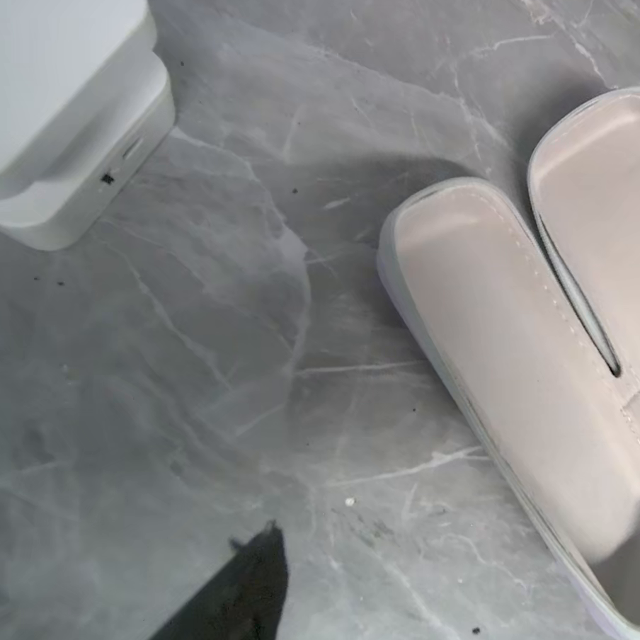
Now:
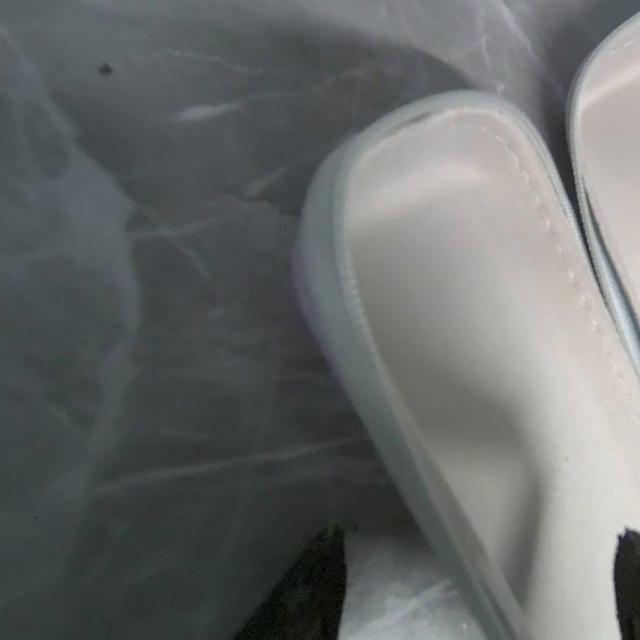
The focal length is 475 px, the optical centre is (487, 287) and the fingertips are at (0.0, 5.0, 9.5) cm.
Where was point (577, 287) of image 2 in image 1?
[540, 280]
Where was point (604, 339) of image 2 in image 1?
[562, 312]
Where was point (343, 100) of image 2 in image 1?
[398, 189]
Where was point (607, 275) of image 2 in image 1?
[563, 272]
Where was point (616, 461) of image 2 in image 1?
[580, 391]
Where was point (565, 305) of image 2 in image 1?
[533, 291]
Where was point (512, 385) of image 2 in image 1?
[506, 339]
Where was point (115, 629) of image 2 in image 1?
[305, 437]
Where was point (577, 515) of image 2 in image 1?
[557, 424]
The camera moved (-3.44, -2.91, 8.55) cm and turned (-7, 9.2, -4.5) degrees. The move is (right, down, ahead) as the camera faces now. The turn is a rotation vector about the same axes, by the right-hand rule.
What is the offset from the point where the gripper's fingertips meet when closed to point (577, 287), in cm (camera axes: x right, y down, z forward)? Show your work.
Same point in image 1: (540, 280)
Lens distortion: small
Corrected for the turn = (540, 280) rotated by (7, -9.2, 4.5) degrees = (466, 223)
Disparity in x = 466 - 577 = -111 px
Pixels from centre = 466 - 487 = -21 px
Depth = (focal length * move right - pixels from centre * move ahead) / disparity = (475 * (-3.44) - (-21) * 8.55) / (-111) = (-1634 - (-179.55)) / (-111) = -1454.45 / (-111) = 13.1 cm
Right of the camera = (x - centre x) * depth / focal length = (577 - 487) * 13.1 / 475 = 2.5 cm
Down from the camera = (y - centre y) * depth / focal length = (287 - 287) * 13.1 / 475 = 0.0 cm
From the fingertips = (right, down, depth) - fingertips = (2.5, 0.0, 13.1) - (0.0, 5.0, 9.5) = (2.5, -5.0, 3.6) cm
If I closed now, would that point be between the fingertips? no
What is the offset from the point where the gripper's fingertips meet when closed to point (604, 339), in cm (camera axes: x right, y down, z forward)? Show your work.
Same point in image 1: (562, 312)
Lens distortion: small
Corrected for the turn = (562, 312) rotated by (7, -9.2, 4.5) degrees = (485, 257)
Disparity in x = 485 - 604 = -119 px
Pixels from centre = 485 - 487 = -2 px
Depth = (focal length * move right - pixels from centre * move ahead) / disparity = (475 * (-3.44) - (-2) * 8.55) / (-119) = (-1634 - (-17.1)) / (-119) = -1616.9 / (-119) = 13.6 cm
Right of the camera = (x - centre x) * depth / focal length = (604 - 487) * 13.6 / 475 = 3.3 cm
Down from the camera = (y - centre y) * depth / focal length = (339 - 287) * 13.6 / 475 = 1.5 cm
From the fingertips = (right, down, depth) - fingertips = (3.3, 1.5, 13.6) - (0.0, 5.0, 9.5) = (3.3, -3.5, 4.1) cm
If I closed now, would that point be between the fingertips? no
